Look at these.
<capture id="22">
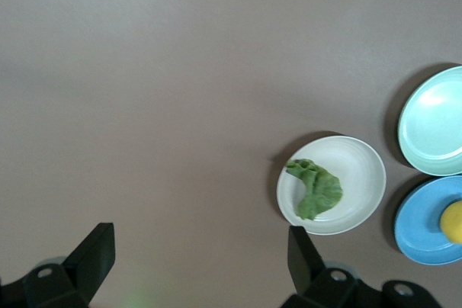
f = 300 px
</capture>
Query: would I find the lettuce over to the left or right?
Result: Right
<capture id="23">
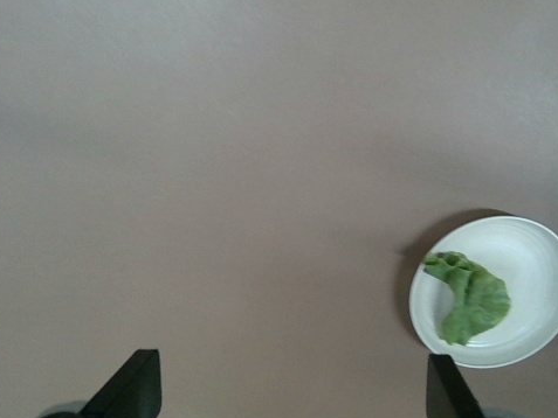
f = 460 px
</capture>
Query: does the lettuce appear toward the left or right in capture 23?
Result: Right
